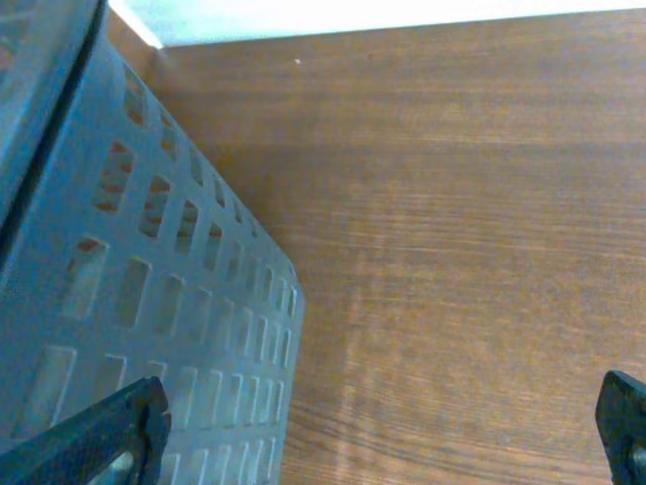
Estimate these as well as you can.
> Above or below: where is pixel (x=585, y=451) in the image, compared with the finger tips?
Pixel (x=585, y=451) appears below the finger tips in the image.
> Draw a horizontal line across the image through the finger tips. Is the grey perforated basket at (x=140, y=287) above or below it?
The grey perforated basket at (x=140, y=287) appears above the finger tips in the image.
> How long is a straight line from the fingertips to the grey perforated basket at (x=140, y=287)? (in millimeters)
It measures 117 mm.
